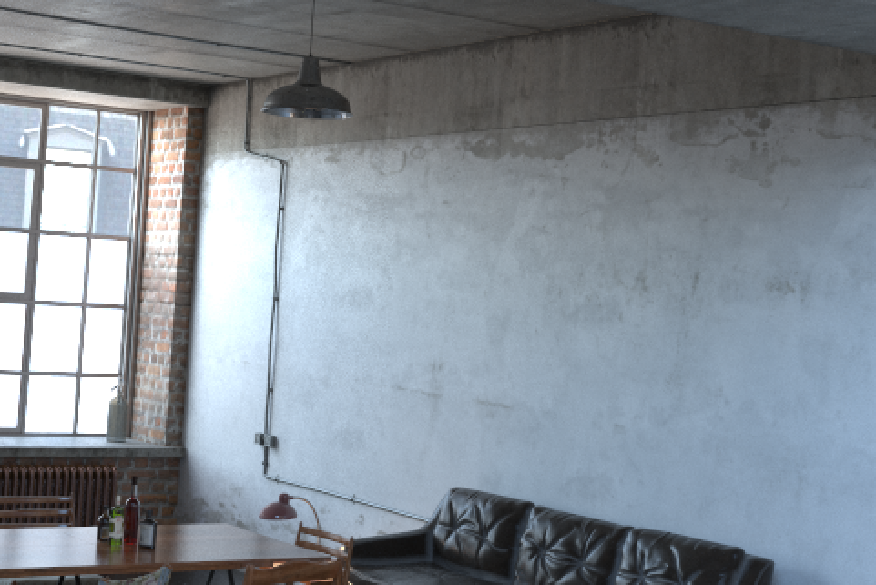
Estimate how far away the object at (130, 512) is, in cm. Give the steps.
Endpoints: (132, 476), (131, 547)
True span ≈ 34.8 cm
Span in the image = √((132 − 131)² + (547 − 476)²) = 71 px
Focal length ≈ 1620 px
Depth = focal length × true span / span in the image = 1620 × 34.8 / 71 = 794.0 cm
